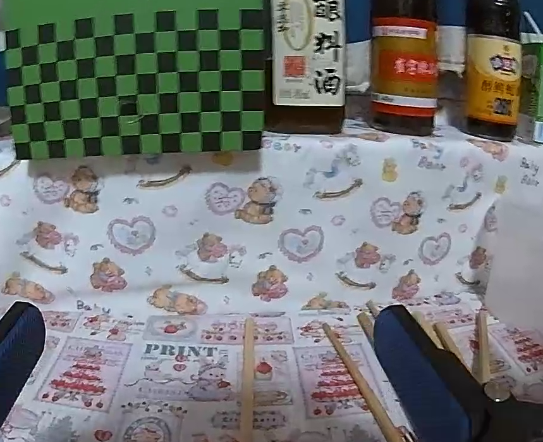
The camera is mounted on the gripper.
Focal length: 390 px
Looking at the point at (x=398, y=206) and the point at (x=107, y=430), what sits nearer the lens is the point at (x=107, y=430).
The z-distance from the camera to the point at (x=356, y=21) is 31 centimeters.
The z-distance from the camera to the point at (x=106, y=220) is 27 centimeters.
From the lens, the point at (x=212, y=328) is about 30 centimeters away.
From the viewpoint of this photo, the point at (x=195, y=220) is 29 centimeters away.
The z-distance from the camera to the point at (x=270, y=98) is 30 centimeters.
